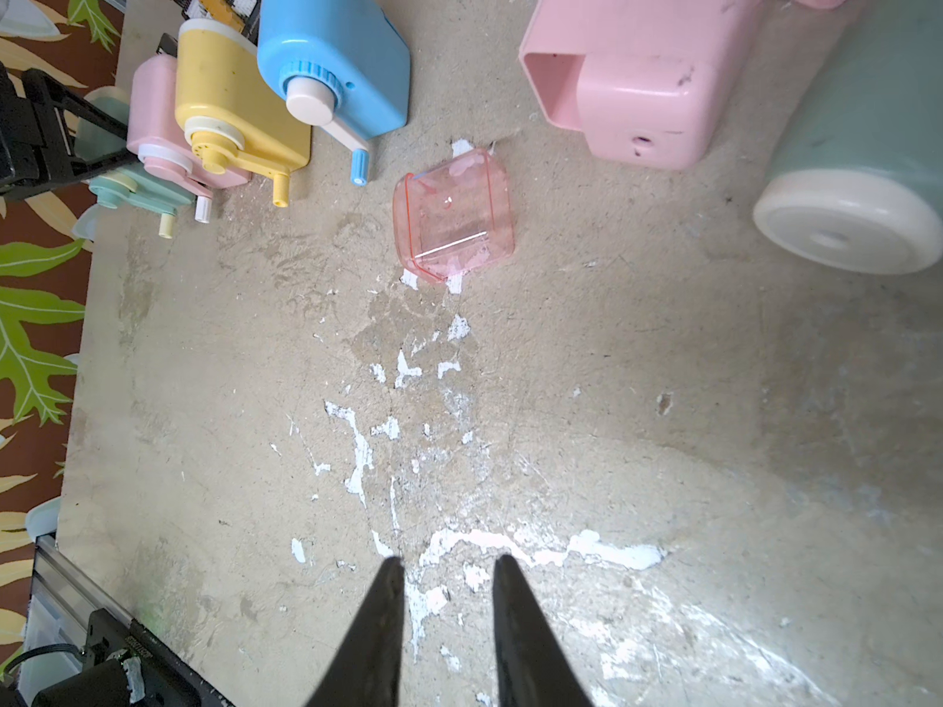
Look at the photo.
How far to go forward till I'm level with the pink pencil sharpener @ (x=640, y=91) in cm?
roughly 10 cm
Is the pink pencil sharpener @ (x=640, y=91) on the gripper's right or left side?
right
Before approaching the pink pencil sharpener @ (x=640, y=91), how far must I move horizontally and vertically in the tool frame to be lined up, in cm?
7 cm right / 10 cm up
